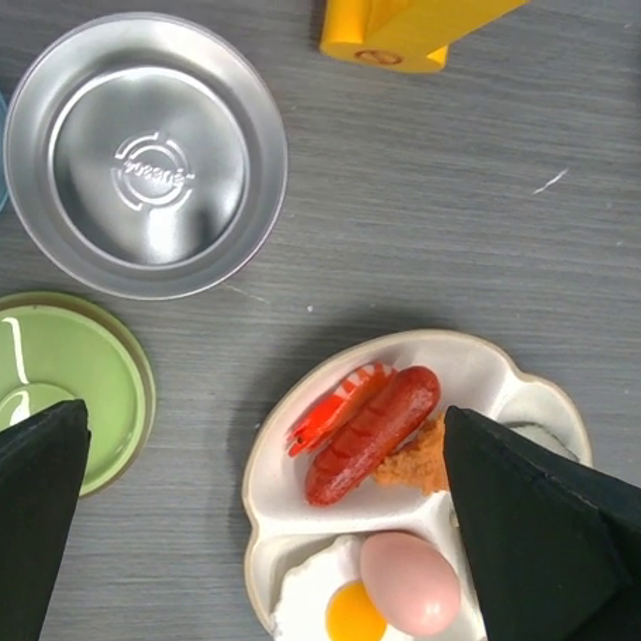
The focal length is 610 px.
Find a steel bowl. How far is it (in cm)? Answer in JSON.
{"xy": [144, 126], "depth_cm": 29.8}
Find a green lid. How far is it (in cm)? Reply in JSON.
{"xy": [40, 351], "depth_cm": 30.9}
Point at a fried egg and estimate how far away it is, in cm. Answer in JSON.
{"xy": [338, 640], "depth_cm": 34.1}
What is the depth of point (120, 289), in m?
0.26
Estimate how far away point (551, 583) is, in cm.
9.2
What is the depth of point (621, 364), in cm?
38.6
